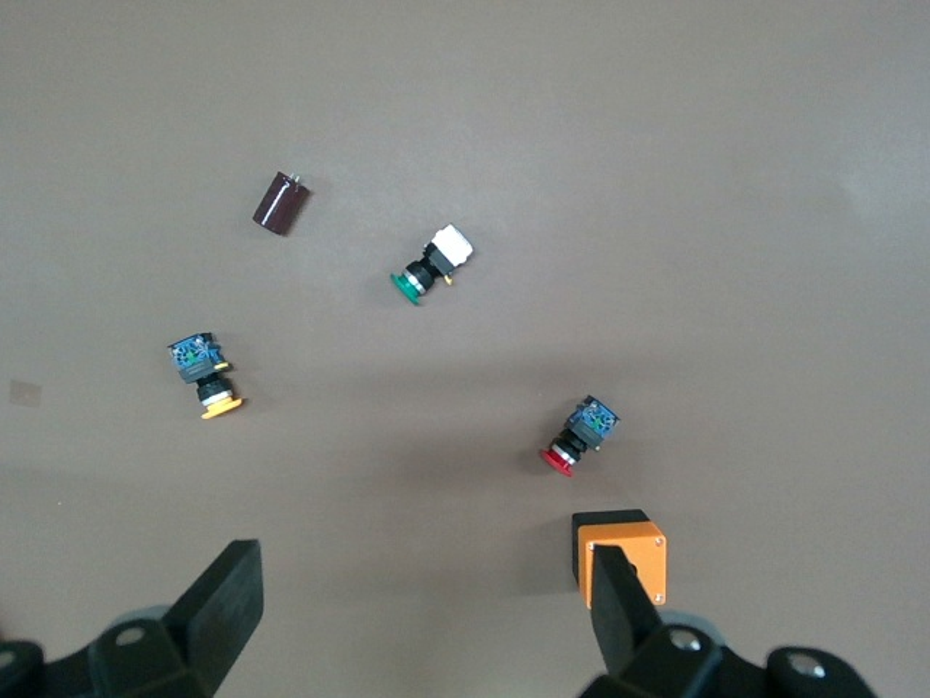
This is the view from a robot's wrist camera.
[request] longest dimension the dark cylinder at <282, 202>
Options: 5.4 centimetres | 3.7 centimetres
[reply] 5.4 centimetres
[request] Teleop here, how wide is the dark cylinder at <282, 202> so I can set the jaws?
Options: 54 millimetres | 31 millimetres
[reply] 31 millimetres
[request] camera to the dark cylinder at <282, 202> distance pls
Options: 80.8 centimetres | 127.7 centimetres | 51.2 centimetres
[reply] 51.2 centimetres
